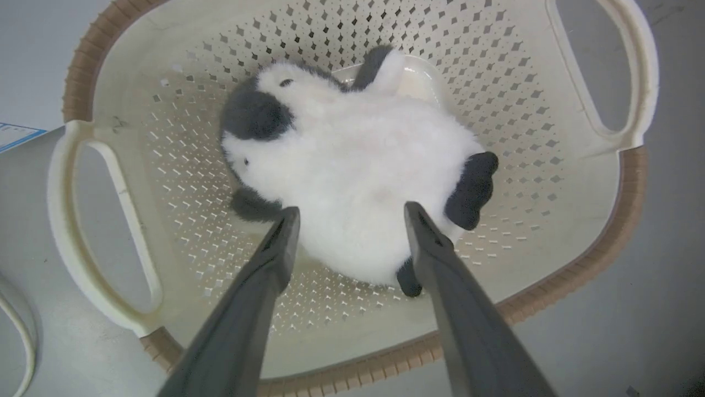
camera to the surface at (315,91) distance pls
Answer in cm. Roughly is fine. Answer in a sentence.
The surface at (315,91) lies at roughly 20 cm from the camera.
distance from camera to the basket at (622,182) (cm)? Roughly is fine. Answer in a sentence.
Along the camera's viewing axis, the basket at (622,182) is 16 cm out.
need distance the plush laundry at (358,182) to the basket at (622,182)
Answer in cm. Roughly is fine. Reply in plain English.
Straight-line distance, the plush laundry at (358,182) to the basket at (622,182): 16 cm.
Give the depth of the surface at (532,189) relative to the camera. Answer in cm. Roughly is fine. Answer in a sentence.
The scene depth at the surface at (532,189) is 22 cm.
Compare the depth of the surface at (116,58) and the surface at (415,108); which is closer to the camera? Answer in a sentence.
Of the surface at (116,58) and the surface at (415,108), nearest the camera position is the surface at (116,58).
